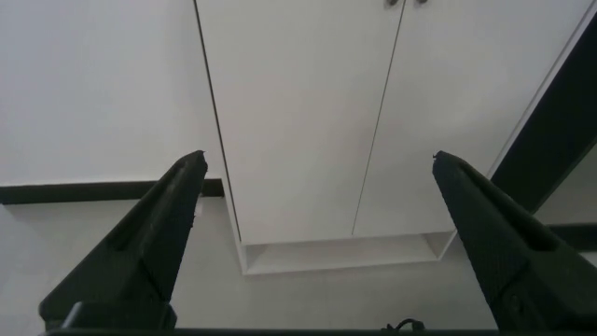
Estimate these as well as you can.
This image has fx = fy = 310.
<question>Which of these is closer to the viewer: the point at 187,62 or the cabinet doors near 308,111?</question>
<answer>Should be the cabinet doors near 308,111.</answer>
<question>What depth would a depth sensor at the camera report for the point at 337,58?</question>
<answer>The camera is 379 mm from the point at 337,58.</answer>
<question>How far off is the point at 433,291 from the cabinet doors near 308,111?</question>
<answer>It's about 465 mm.</answer>
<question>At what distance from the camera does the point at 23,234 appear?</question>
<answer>It's 676 mm away.</answer>
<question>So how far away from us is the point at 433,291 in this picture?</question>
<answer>I'd say 620 mm.</answer>
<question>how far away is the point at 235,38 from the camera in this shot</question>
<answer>About 347 mm.</answer>
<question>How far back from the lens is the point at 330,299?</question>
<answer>Estimated at 605 mm.</answer>
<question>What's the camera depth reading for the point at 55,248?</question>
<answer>Close to 650 mm.</answer>
